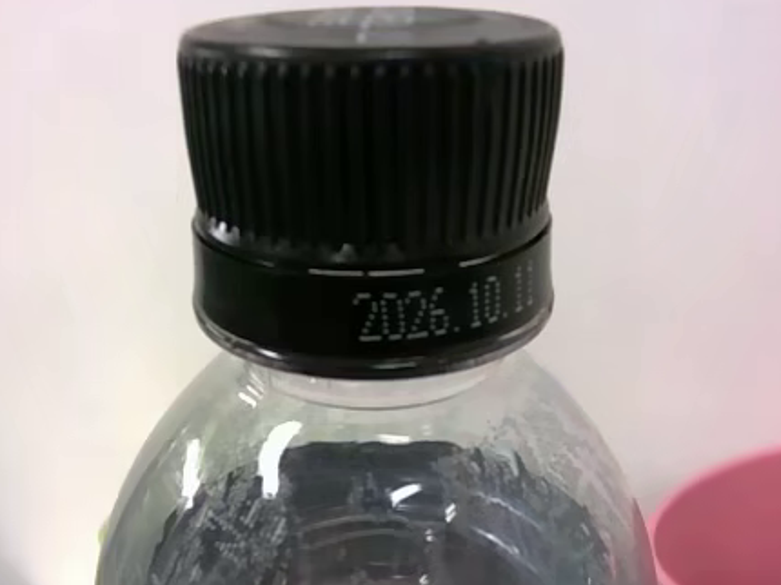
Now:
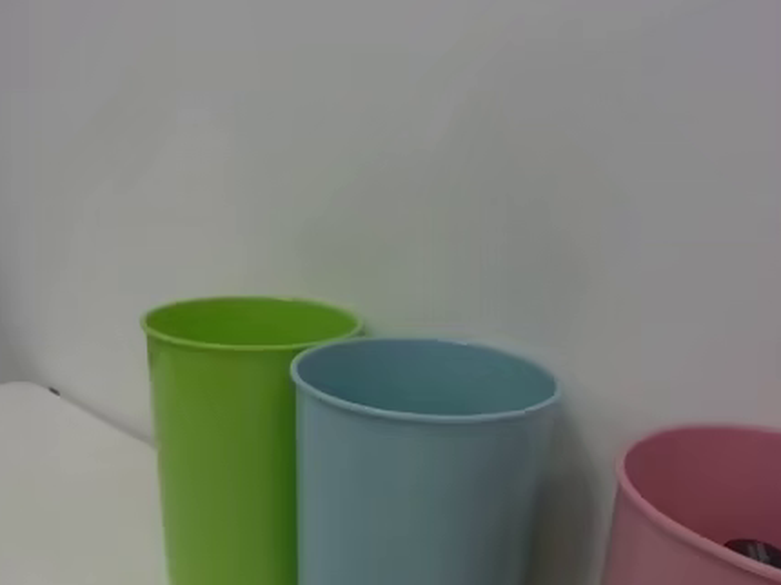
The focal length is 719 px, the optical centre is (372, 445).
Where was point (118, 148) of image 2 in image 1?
[44, 370]
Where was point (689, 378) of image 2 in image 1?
[684, 424]
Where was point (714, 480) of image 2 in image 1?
[757, 530]
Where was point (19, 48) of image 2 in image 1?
out of view
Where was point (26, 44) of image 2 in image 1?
out of view
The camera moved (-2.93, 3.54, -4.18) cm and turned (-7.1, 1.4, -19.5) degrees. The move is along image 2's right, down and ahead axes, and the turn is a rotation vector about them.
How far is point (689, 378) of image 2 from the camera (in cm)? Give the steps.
Match in image 1: (684, 424)
Lens distortion: small
Corrected for the turn = (684, 424) rotated by (7.1, -1.4, 19.5) degrees = (668, 439)
Shift in y = 439 - 378 = 61 px
Pixels from centre = 439 - 445 = -6 px
Depth = (focal length * move down - pixels from centre * move ahead) / shift = (719 * 3.54 - (-6) * (-4.18)) / 61 = (2545.26 - 25.08) / 61 = 2520.18 / 61 = 41.3 cm
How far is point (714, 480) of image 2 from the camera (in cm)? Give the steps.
Match in image 1: (757, 530)
Lens distortion: small
Corrected for the turn = (757, 530) rotated by (7.1, -1.4, 19.5) degrees = (695, 559)
Shift in y = 559 - 480 = 79 px
Pixels from centre = 559 - 445 = 114 px
Depth = (focal length * move down - pixels from centre * move ahead) / shift = (719 * 3.54 - 114 * (-4.18)) / 79 = (2545.26 - (-476.52)) / 79 = 3021.78 / 79 = 38.3 cm
